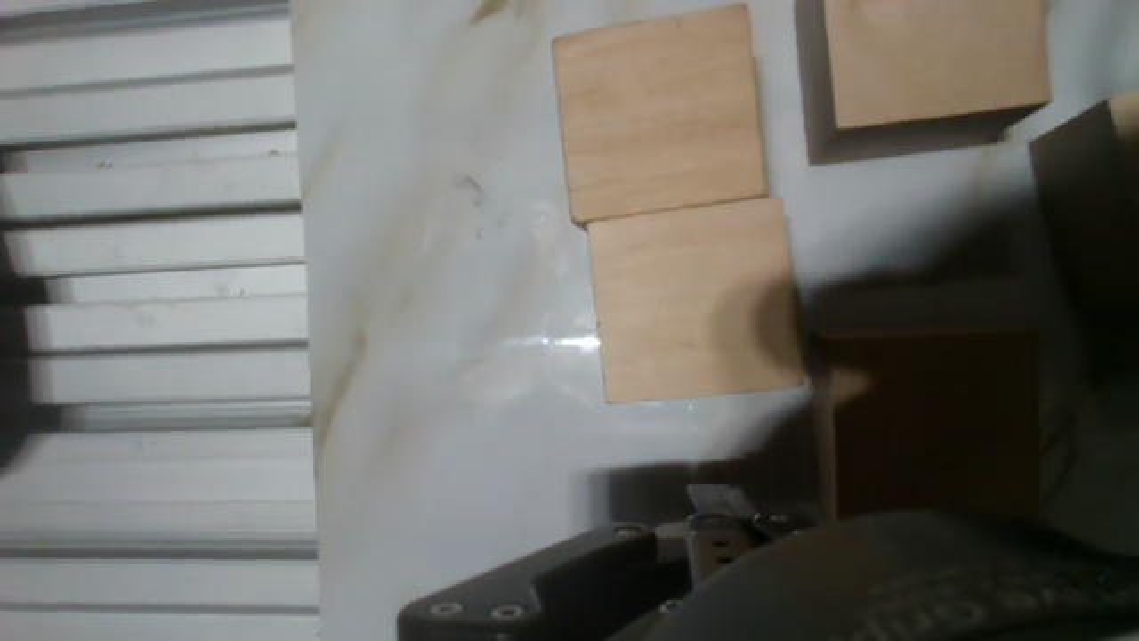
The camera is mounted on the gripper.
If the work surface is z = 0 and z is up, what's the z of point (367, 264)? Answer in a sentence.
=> Measured up from the work surface, point (367, 264) is at 0.0 in.
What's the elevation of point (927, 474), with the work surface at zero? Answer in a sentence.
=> Point (927, 474) is 1.9 in above the work surface.
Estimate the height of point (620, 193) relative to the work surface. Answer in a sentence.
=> Point (620, 193) is 1.9 in above the work surface.
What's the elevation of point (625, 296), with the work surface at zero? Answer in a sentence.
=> Relative to the work surface, the height of point (625, 296) is 1.9 in.
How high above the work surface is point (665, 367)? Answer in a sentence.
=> Relative to the work surface, the height of point (665, 367) is 1.9 in.
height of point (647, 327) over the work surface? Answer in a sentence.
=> Measured up from the work surface, point (647, 327) is at 1.9 in.
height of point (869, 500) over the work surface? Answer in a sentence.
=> Point (869, 500) is 1.9 in above the work surface.
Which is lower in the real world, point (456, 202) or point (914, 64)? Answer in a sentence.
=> Of point (456, 202) and point (914, 64), point (456, 202) is lower.
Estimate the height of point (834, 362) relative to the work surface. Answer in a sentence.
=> Relative to the work surface, the height of point (834, 362) is 1.9 in.
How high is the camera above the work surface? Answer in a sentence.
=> The lens's height over the work surface is 10.0 in.
